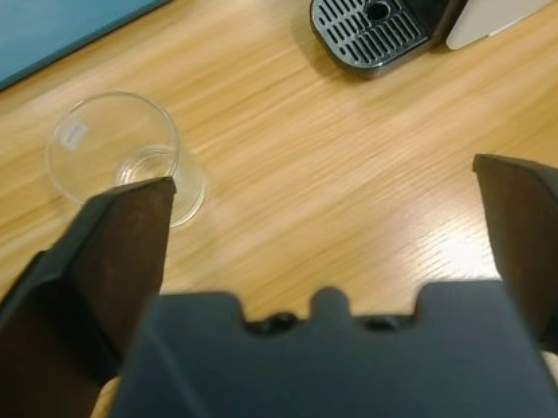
Comparing how far point (495, 101) and point (529, 196) are from the camera, the nearer is point (529, 196).
The real-world distance between point (514, 196) and point (232, 111) is approximately two hundred sixty-three millimetres.
Comparing point (349, 233) and point (79, 107), the more distant object is point (349, 233).
Comparing how far point (514, 196) and point (232, 111) are from the camera, the nearer is point (514, 196).
Relative to the camera, point (372, 27) sits at a depth of three hundred twelve millimetres.
